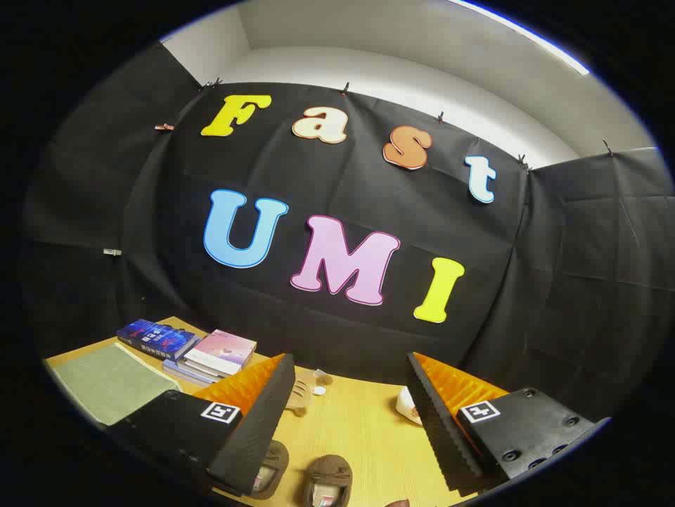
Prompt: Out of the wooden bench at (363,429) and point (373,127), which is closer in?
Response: Going with the wooden bench at (363,429).

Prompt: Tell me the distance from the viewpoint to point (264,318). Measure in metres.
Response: It's 0.847 m away.

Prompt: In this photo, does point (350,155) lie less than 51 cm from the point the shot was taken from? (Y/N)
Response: N

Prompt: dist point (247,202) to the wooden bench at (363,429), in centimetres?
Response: roughly 98.7 cm

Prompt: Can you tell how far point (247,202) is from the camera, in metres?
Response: It's roughly 0.877 m from the lens.

